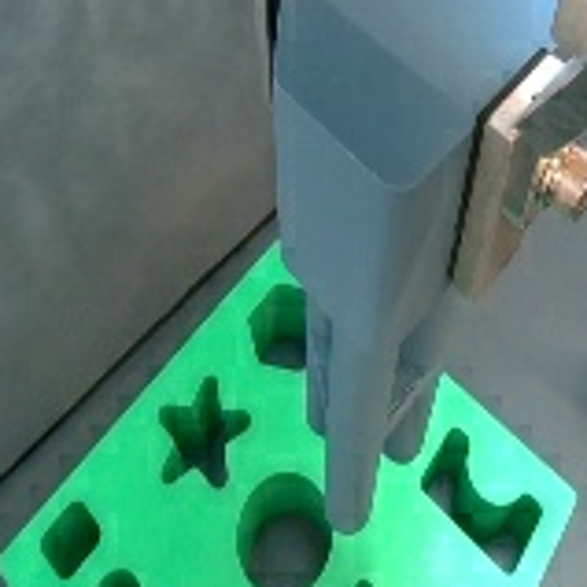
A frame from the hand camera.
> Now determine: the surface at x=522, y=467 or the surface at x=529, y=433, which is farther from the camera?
the surface at x=529, y=433
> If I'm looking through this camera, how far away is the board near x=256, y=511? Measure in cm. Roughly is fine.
35 cm
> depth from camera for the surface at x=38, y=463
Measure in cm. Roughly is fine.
40 cm
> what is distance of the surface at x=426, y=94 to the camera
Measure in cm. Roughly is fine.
11 cm
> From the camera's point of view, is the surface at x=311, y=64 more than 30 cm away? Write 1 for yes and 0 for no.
0
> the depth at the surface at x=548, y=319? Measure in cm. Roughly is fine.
43 cm
